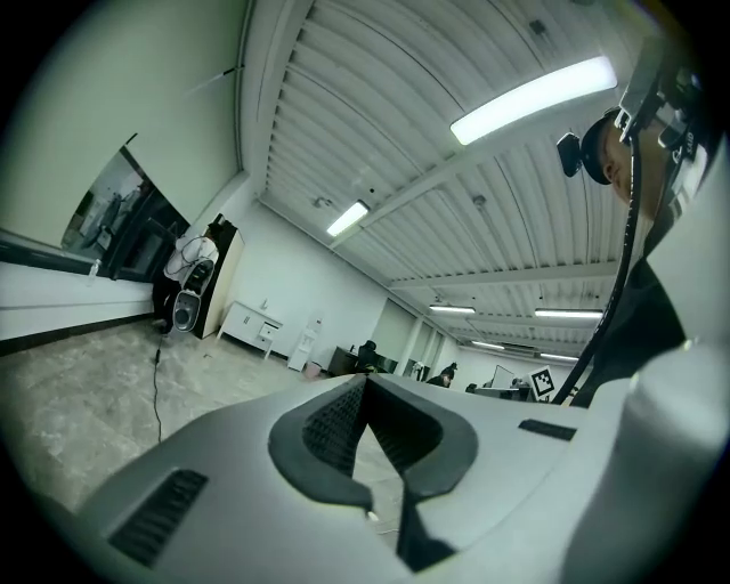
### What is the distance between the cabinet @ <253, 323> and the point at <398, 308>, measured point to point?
414 centimetres

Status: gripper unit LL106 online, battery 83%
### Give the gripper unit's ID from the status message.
LL106

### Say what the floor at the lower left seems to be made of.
stone or tile

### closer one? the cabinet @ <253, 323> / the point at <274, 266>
the cabinet @ <253, 323>

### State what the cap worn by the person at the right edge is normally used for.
covering the head

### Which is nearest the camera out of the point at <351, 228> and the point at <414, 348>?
the point at <351, 228>

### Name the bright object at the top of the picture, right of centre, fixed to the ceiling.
a ceiling light

